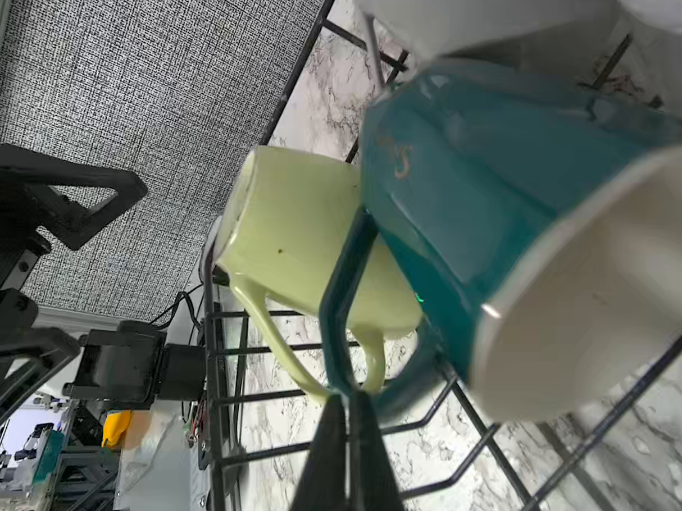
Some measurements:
[request] If the camera photo were rotated 180 degrees, which side of the dark teal mug located at column 536, row 179 would the pale yellow-green mug located at column 293, row 202 appear on: left or right?
[reply] Right
[request] If the box drawn around the dark teal mug located at column 536, row 179 is expanded until it covers the pale yellow-green mug located at column 293, row 202 too, which vertical edge of the box stays where it was, the left or right one?
[reply] Right
[request] Is it false that the dark teal mug located at column 536, row 179 is closer to the camera than the pale yellow-green mug located at column 293, row 202?
[reply] No
